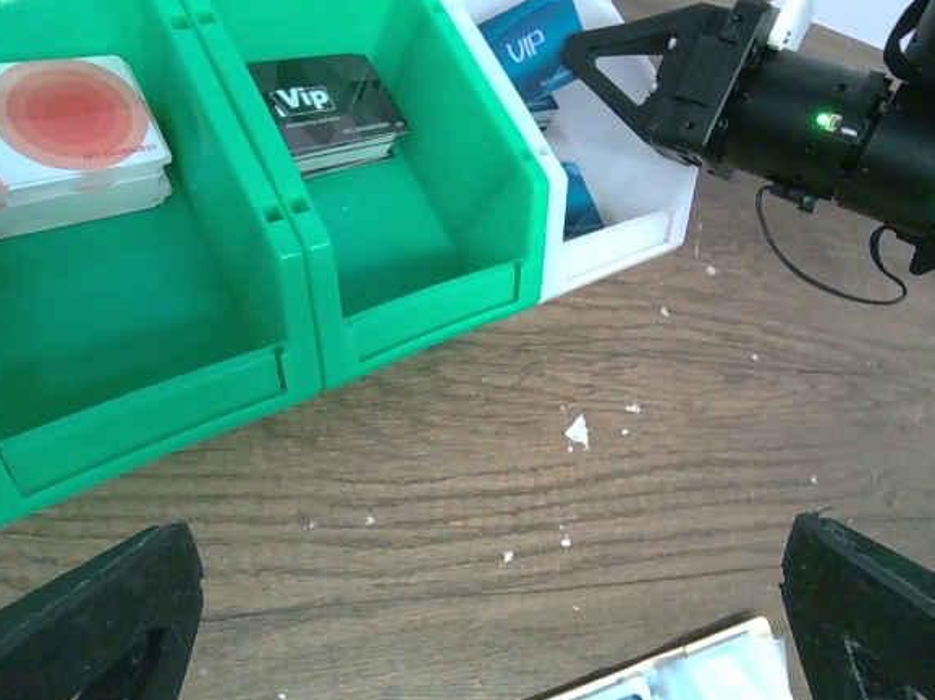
1. my fingertips and the green bin at pixel x=128, y=338, less than 10 centimeters apart?
no
2. Relative to the hand, does the dark VIP card at pixel x=329, y=104 fall on the left or right? Tell me briefly.
Going by the photo, left.
3. Question for the scene: gripper goes 20 centimeters ahead in its facing direction — is the dark VIP card at pixel x=329, y=104 still beyond it?
yes
4. quick one: wrist camera frame, up or down for the fingers to point at the blue credit card at pixel x=526, y=36
Tell me briefly.
Direction: up.
5. Advance the TCP 10 centimeters along its approach direction: would it remain short of the blue credit card at pixel x=526, y=36?
yes
6. sideways move needed to align with the blue credit card at pixel x=526, y=36? Answer in a sentence.
That's 2.0 centimeters right.
7. In the gripper's frame of reference, is the dark VIP card at pixel x=329, y=104 up or down from the jaws' axis, and how much? Answer in a sentence.
Shift 4.0 centimeters up to line up.
